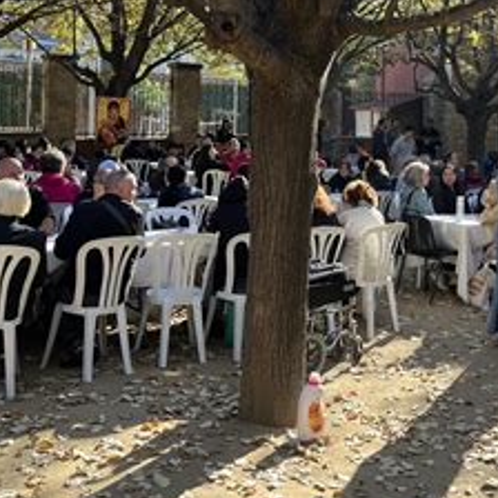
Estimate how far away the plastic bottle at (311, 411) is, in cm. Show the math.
Endpoints: (311, 372), (311, 441)
Physical size ~ 35.8 cm
Size in the image = 441 - 372 = 69 px
Focal length ~ 930 px
Distance = focal length * physical size / size in the image = 930 * 35.8 / 69 = 482.5 cm
